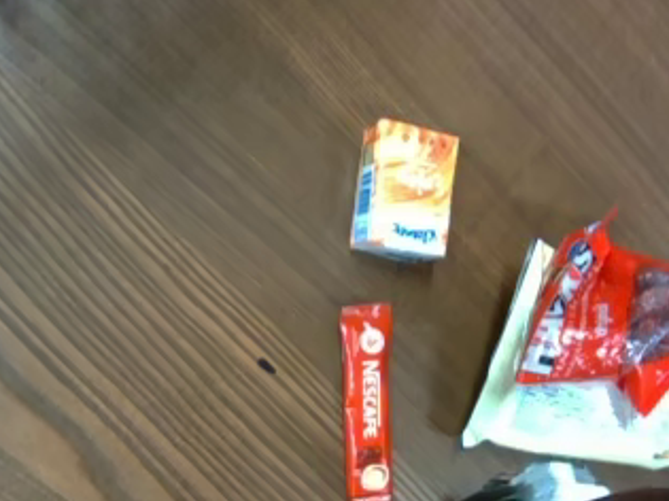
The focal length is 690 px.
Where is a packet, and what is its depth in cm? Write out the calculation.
Location: (402, 213)
Endpoints: (396, 258), (413, 125)
Apparent size = √((413 − 396)² + (258 − 125)²) = 134 px
True size ≈ 7.8 cm
Distance = focal length × true size / apparent size = 690 × 7.8 / 134 = 40.2 cm
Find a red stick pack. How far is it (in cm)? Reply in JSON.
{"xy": [364, 319], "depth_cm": 41.3}
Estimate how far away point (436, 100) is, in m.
0.432
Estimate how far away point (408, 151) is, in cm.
39.8
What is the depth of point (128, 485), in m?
0.386
